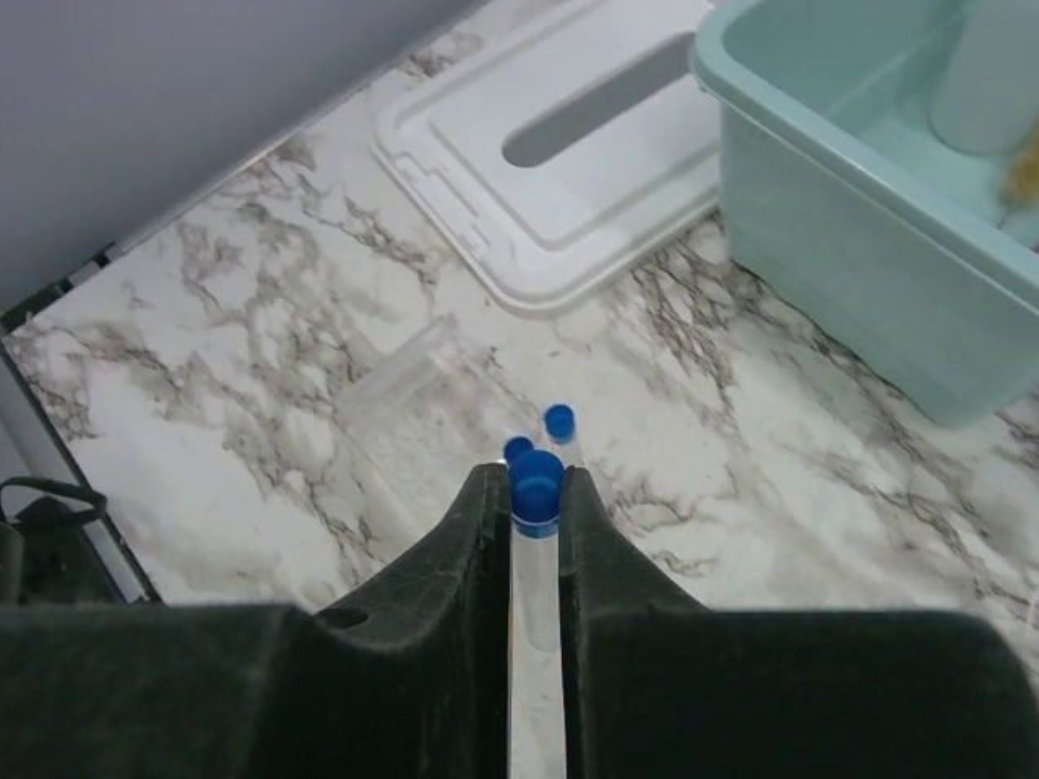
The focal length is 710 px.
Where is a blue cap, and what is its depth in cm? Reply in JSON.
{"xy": [533, 471], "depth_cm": 13.6}
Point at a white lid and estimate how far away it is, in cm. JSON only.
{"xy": [552, 219], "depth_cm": 42.6}
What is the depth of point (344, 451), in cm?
38.9
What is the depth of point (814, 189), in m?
0.291
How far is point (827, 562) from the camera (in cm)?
33.5
